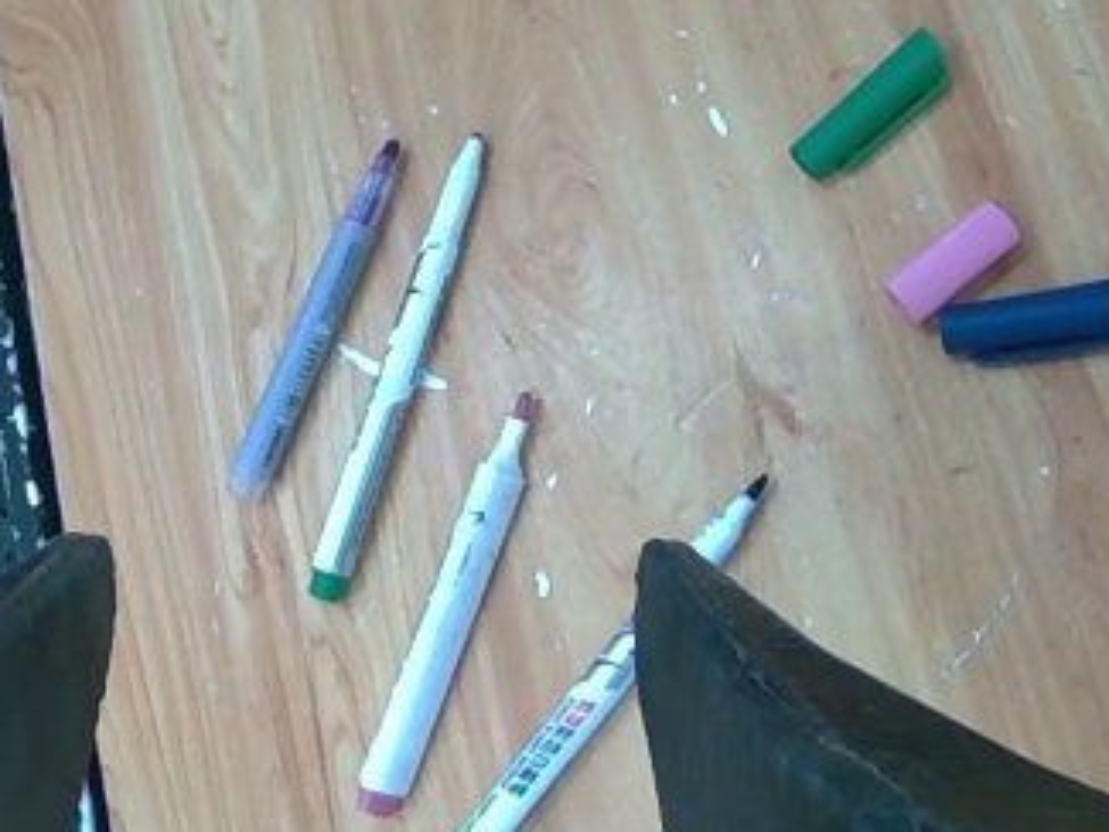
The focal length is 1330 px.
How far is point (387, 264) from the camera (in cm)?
36.5
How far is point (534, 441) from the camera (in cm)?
34.2
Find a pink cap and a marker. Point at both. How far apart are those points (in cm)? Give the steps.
Pink cap: pixel (977, 240), depth: about 30.0 cm
Marker: pixel (493, 496), depth: about 33.4 cm
Difference across the image: about 12.4 cm
Depth difference = 33.4 - 30.0 = 3.4 cm
Straight-line distance = sqrt(difference across the image^2 + depth difference^2) = sqrt(12.4^2 + 3.4^2) = 12.9 cm
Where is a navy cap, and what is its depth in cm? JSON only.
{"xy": [1069, 322], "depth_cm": 29.1}
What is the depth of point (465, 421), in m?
0.350
